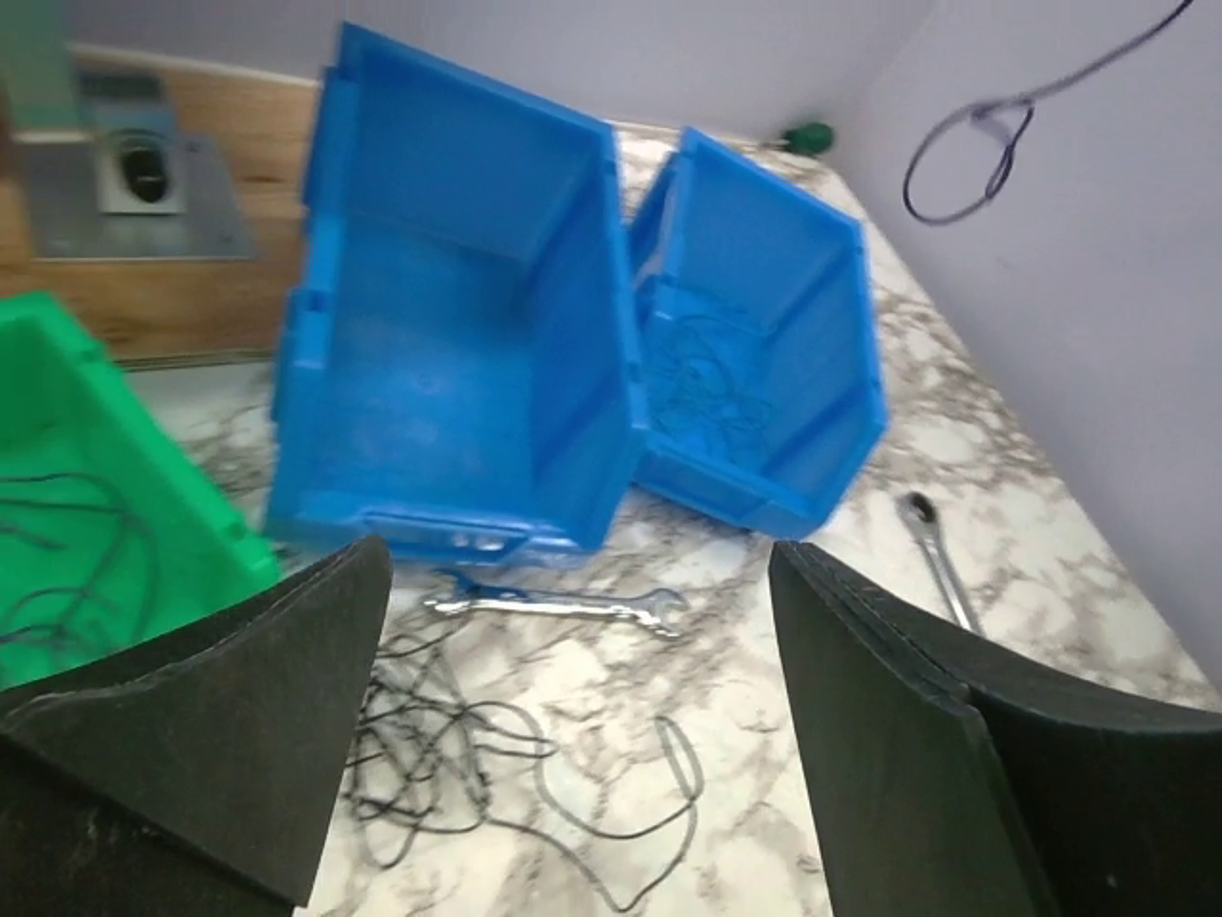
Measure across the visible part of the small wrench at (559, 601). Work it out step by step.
Physical span ≈ 12.6 cm
Edge pixels: (444, 590), (669, 613)
Span in pixels = sqrt((669 - 444)^2 + (613 - 590)^2) = 226 px
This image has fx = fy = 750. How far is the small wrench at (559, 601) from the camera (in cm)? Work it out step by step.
Depth = focal length * physical span / span in pixels = 750 * 12.6 / 226 = 41.8 cm
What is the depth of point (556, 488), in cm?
39.1
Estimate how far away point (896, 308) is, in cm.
74.3
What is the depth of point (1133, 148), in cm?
64.6
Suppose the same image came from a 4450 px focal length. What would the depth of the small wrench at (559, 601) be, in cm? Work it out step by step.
Depth = focal length * physical span / span in pixels = 4450 * 12.6 / 226 = 248.1 cm
